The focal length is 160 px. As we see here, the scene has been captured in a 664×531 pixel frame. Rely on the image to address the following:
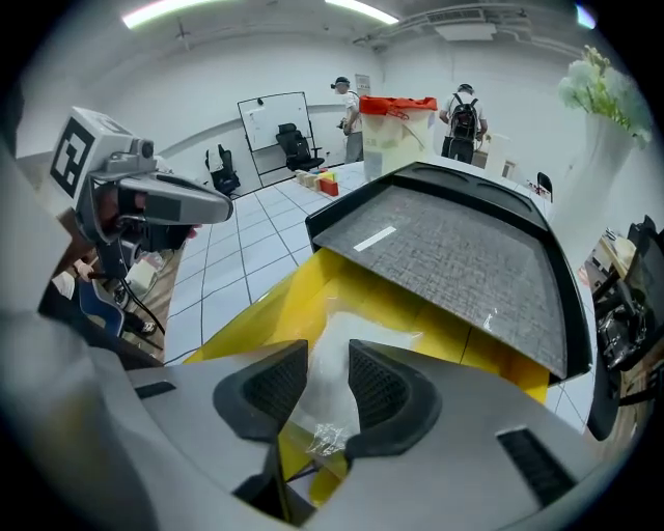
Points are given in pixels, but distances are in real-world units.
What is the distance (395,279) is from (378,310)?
0.164ft

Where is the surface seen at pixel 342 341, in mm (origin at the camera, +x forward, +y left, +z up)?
(111, -9, -60)

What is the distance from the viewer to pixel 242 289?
0.176m

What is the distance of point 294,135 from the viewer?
2.148m

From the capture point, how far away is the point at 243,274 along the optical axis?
0.195 metres

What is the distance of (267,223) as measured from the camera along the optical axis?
0.287 metres

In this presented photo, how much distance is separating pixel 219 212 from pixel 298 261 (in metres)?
0.108

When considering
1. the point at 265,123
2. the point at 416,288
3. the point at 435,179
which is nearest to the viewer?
the point at 416,288

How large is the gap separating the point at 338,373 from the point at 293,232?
0.210m

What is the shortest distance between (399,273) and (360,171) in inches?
19.33

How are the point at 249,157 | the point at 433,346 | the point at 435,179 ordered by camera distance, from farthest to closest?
the point at 249,157
the point at 435,179
the point at 433,346

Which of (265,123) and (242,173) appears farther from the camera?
(242,173)

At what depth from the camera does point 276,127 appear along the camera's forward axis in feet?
6.941

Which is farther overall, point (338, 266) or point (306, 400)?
point (338, 266)

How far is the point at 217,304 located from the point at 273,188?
1.348ft

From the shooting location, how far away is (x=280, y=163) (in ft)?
8.537

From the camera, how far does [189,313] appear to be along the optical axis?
0.155 m

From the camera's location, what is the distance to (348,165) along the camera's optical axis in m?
0.554

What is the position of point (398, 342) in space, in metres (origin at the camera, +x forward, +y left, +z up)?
(0.102, -0.049, -0.059)

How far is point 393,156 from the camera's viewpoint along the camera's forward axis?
295mm

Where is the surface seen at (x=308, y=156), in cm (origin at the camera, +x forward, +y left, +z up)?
(234.5, 38.8, 180.8)

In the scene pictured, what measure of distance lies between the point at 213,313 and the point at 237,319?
0.094m
